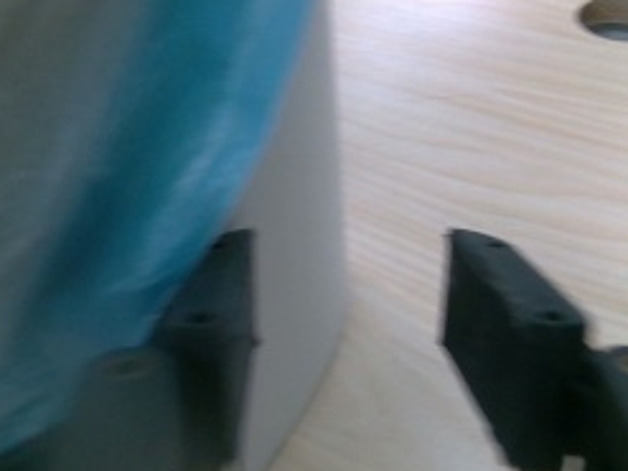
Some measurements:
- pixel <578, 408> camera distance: 75 mm
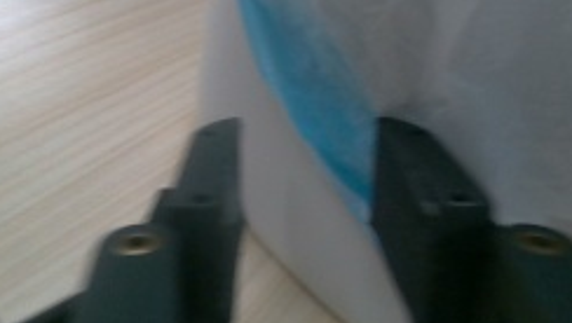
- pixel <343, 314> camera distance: 173 mm
